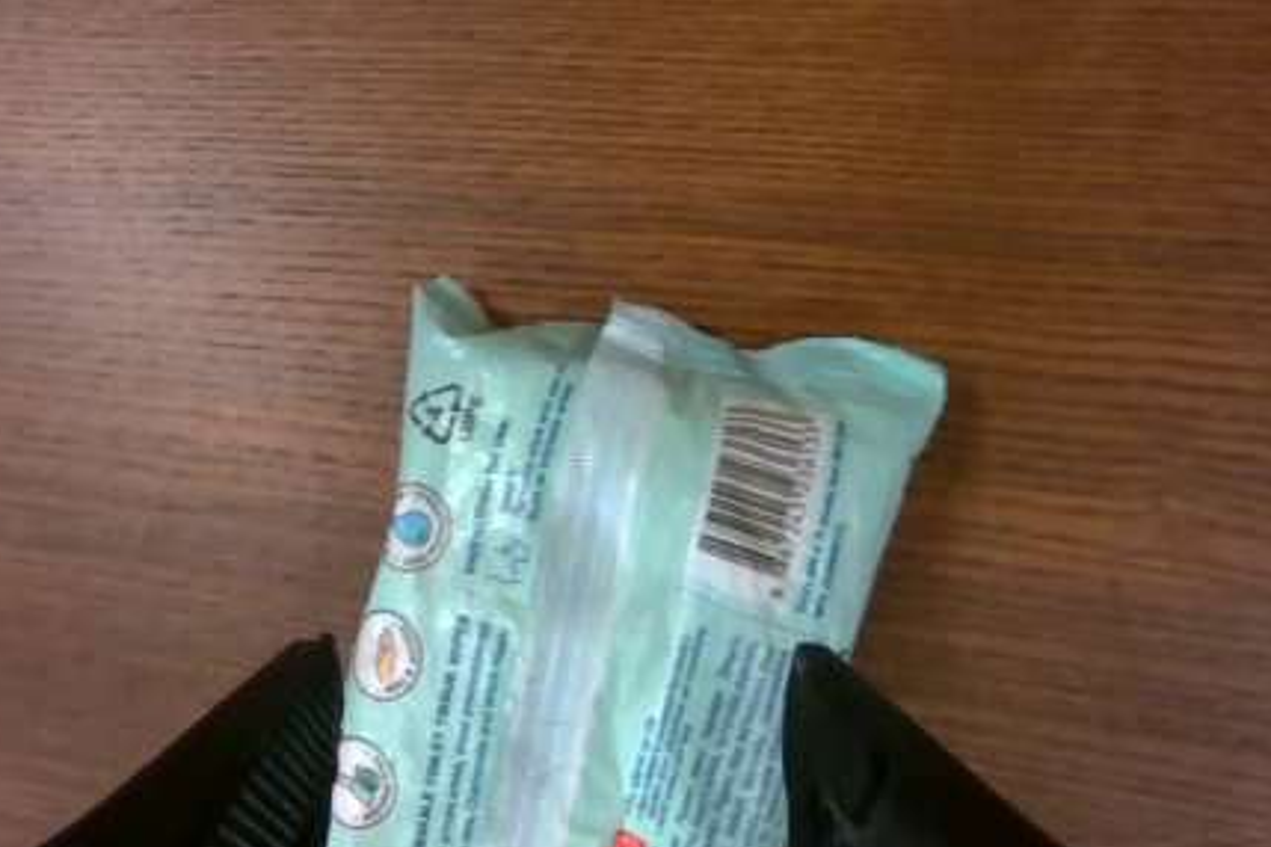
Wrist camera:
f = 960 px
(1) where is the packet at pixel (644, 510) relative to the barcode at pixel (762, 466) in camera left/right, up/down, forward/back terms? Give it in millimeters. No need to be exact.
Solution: 16 mm left; 6 mm down; 1 mm forward
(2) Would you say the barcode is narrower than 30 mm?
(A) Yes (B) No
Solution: A
